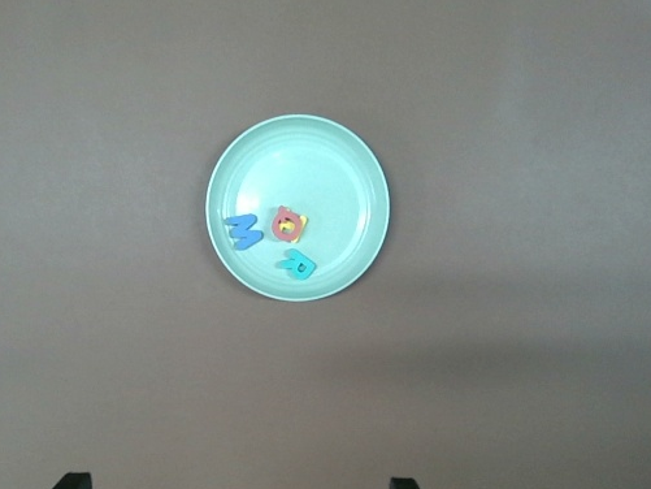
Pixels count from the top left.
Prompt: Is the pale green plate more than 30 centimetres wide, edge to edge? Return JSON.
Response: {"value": false}

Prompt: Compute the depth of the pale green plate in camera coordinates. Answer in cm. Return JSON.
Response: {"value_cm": 55.8}

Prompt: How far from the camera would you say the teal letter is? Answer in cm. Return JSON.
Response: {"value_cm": 56.9}

